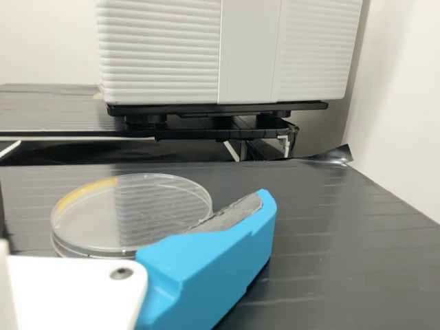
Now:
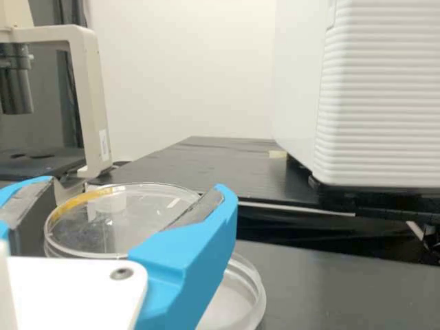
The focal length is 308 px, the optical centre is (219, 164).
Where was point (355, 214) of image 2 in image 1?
[154, 138]
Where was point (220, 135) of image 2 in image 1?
[46, 81]
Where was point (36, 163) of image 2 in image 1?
out of view
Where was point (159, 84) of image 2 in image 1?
out of view
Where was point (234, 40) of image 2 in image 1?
out of view
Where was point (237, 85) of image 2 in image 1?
[58, 22]
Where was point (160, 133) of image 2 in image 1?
out of view
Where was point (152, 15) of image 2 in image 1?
out of view
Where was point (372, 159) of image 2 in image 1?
[149, 76]
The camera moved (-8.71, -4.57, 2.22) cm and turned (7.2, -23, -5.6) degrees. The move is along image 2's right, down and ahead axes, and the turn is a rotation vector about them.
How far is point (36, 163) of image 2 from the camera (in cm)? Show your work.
Same point in image 1: out of view, so can't triangulate
Estimated depth: about 48.2 cm
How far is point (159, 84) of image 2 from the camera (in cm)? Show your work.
Same point in image 1: out of view, so can't triangulate
Estimated depth: about 101.4 cm
